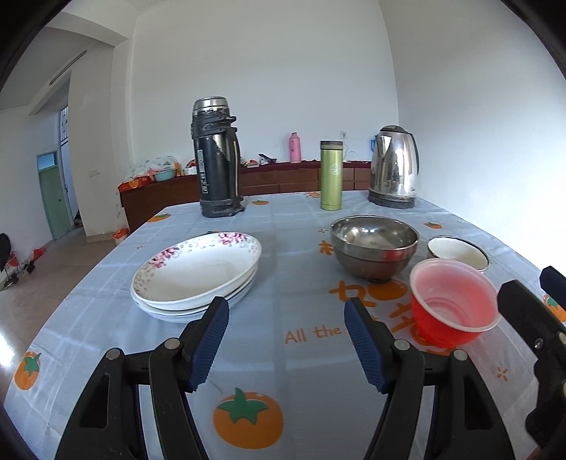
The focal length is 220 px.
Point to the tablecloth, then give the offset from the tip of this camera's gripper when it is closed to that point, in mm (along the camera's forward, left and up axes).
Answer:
[283, 372], offset (35, 1, -76)

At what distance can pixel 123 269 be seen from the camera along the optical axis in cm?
33.5

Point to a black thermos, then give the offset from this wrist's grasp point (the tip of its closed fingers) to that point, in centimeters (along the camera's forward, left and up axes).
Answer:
(217, 159), offset (37.7, 17.4, 24.9)

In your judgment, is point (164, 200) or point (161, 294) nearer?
point (161, 294)

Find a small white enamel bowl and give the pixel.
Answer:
[457, 252]

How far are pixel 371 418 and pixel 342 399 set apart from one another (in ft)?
0.099

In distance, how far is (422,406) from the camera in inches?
4.36

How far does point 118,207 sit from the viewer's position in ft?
7.668

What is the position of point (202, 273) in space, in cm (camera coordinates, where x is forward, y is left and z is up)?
(30.4, 12.2, -4.4)

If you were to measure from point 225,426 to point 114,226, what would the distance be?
12.133 ft

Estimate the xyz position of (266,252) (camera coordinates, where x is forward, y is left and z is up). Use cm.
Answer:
(37.0, 3.1, -1.5)

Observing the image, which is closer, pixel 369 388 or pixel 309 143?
pixel 369 388

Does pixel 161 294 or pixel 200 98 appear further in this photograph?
pixel 200 98

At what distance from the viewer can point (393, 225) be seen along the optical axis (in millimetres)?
307

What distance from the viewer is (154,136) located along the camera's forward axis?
2229 millimetres

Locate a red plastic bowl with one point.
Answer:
(455, 306)

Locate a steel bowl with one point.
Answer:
[374,246]

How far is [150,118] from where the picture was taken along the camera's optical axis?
211.1cm

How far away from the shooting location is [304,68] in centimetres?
197.8

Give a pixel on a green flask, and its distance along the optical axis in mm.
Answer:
(331, 175), 533 mm

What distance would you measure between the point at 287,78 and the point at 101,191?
10.261 feet

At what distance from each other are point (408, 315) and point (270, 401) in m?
0.171

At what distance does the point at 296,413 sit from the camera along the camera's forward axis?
0.128m
